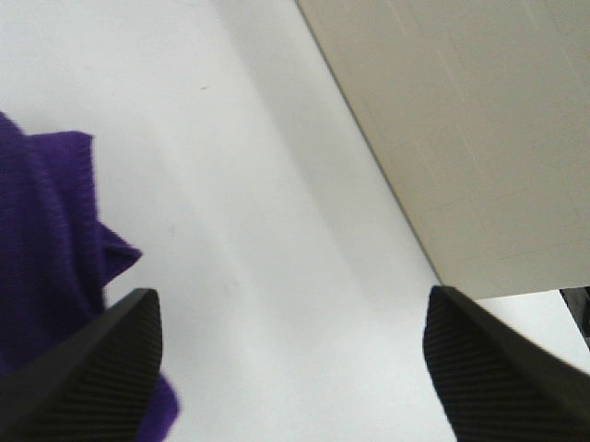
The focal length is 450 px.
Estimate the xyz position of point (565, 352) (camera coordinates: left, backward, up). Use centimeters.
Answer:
(-28.6, -48.3, -15.9)

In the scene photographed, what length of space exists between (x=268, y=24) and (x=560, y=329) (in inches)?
17.23

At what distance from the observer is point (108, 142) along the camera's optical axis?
0.698 ft

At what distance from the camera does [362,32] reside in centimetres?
32.2

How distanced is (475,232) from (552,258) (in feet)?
0.16

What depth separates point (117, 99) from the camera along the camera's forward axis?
0.22m

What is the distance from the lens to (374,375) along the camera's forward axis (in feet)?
0.91

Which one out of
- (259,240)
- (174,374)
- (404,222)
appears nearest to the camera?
(174,374)

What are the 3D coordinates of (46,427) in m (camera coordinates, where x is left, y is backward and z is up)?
(0.036, -0.066, -0.033)

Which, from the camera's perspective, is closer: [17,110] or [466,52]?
[17,110]

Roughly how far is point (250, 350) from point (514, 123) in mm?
199

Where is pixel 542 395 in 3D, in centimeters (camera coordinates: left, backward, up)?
(-3.9, -7.1, -3.0)

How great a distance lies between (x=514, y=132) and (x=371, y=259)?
0.394 feet

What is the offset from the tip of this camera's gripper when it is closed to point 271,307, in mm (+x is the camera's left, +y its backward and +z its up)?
(12, -122, -25)

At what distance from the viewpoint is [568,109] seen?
0.25m

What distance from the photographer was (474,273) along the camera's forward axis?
32.7cm

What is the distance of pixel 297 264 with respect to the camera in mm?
266

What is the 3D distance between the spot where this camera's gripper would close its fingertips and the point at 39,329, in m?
0.09

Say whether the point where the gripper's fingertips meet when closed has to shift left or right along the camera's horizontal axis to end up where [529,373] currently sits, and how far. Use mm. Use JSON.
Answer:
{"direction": "right", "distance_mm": 40}

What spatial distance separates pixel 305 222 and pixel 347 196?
2.02 inches

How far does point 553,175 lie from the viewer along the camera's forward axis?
26.6 centimetres

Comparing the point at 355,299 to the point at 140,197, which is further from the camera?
the point at 355,299

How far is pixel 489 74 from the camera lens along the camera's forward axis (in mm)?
271

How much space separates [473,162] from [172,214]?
194 millimetres

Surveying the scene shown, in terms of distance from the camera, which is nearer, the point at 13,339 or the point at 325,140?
the point at 13,339

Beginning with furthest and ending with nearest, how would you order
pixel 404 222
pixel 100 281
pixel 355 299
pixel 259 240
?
pixel 404 222 → pixel 355 299 → pixel 259 240 → pixel 100 281

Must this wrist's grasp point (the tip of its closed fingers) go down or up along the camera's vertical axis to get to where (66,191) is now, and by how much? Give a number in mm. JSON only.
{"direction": "up", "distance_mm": 35}
